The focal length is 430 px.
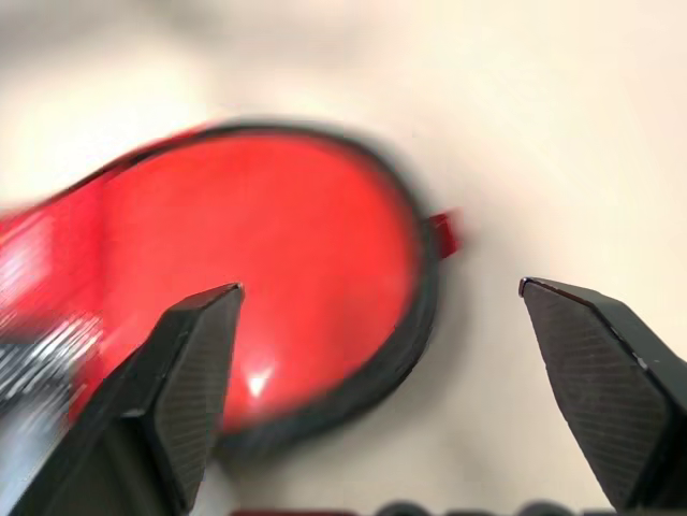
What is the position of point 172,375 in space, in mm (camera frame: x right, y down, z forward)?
(-25, 18, 64)

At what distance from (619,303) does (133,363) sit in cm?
8.5

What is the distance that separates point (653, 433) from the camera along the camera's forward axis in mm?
61

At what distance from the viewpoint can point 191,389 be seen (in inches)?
2.77

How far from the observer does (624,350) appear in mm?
67

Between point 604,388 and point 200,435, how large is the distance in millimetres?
70

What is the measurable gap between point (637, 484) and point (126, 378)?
0.259 feet

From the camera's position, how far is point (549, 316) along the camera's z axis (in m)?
0.092

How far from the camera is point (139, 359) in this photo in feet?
0.218

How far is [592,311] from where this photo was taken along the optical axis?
76mm

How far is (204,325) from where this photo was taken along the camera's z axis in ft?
0.253

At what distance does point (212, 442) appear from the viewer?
0.080m

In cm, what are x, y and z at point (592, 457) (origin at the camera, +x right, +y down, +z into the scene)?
(4.6, 3.6, 7.5)

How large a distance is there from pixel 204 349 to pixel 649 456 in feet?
0.238

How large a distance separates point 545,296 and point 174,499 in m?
0.083

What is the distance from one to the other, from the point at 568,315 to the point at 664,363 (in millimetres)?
21

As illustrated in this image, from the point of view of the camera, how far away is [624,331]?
70 millimetres

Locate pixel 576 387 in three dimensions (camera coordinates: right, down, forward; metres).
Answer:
(0.046, 0.025, 0.080)
